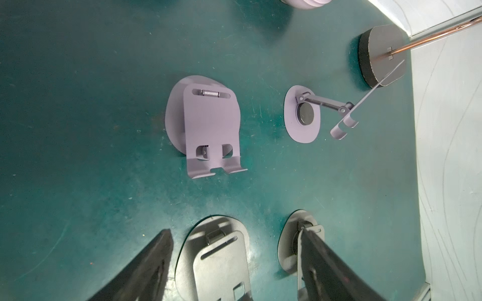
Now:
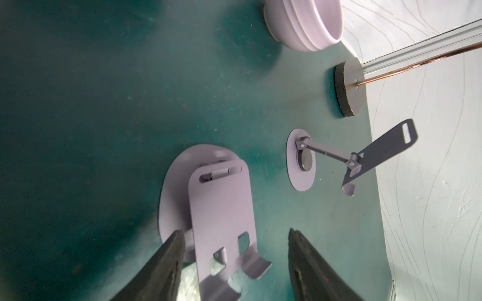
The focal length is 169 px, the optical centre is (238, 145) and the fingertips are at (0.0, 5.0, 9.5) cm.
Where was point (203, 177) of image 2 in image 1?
[195, 91]
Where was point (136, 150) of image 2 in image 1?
[153, 68]
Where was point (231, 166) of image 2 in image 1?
[220, 91]
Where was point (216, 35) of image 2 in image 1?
out of view
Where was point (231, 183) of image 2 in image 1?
[219, 102]
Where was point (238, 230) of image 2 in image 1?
[223, 140]
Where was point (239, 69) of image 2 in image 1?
[239, 24]
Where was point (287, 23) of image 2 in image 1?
out of view
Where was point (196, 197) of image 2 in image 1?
[188, 103]
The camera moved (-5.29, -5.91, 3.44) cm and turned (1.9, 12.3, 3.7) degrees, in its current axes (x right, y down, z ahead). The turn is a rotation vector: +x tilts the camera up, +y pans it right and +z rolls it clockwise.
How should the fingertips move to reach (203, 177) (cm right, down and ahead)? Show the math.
Same point in image 1: (195, 91)
Lens distortion: small, but non-square pixels can throw off triangulation
Estimated depth ~ 11.9 cm
Right of the camera ~ -2.4 cm
Down from the camera ~ 2.1 cm
From the fingertips = (right, down, depth) - fingertips = (-2.4, 2.1, 11.9) - (0.0, 5.0, 9.5) = (-2.4, -2.9, 2.4) cm
Would the fingertips close on that exact spot? no
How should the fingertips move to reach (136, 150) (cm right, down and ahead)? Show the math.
Same point in image 1: (153, 68)
Lens distortion: small, but non-square pixels can throw off triangulation
Estimated depth ~ 10.5 cm
Right of the camera = (x - centre x) * depth / focal length = (136 - 238) * 10.5 / 169 = -6.3 cm
Down from the camera = (y - centre y) * depth / focal length = (150 - 145) * 10.5 / 169 = 0.3 cm
From the fingertips = (right, down, depth) - fingertips = (-6.3, 0.3, 10.5) - (0.0, 5.0, 9.5) = (-6.3, -4.7, 1.0) cm
Would the fingertips close on that exact spot? no
